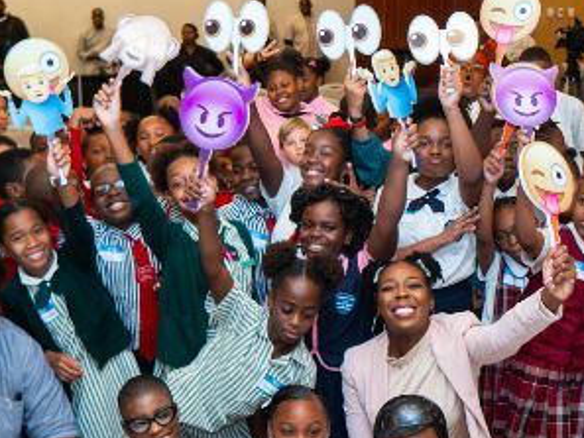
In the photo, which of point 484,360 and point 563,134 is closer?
point 484,360

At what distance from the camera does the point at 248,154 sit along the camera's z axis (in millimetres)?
4017

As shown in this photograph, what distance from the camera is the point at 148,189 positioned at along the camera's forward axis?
3.11m

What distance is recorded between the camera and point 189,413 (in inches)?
120

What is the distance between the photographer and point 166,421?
272 centimetres

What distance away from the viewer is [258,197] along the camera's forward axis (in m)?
4.11

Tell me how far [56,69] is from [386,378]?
145cm

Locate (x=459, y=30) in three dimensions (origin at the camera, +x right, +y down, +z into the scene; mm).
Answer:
(690, -776, 4102)

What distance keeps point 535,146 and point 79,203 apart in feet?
4.57

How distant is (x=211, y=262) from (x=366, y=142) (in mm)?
1485

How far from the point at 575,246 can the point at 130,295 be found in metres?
1.45

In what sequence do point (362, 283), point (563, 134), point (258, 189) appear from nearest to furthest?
point (362, 283) < point (258, 189) < point (563, 134)

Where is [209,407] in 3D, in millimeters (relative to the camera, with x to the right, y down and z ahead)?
(-248, 572, 3019)

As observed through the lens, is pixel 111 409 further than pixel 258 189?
No

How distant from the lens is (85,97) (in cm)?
1254

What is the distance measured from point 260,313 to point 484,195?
92 cm

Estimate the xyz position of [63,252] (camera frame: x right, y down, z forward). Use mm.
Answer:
(-715, 107, 3191)

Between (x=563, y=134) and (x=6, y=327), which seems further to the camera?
(x=563, y=134)

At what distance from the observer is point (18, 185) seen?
3.90m

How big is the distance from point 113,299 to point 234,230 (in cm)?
49

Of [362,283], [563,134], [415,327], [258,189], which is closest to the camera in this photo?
[415,327]

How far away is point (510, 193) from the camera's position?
3.86 metres

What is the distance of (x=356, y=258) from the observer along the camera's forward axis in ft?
11.3
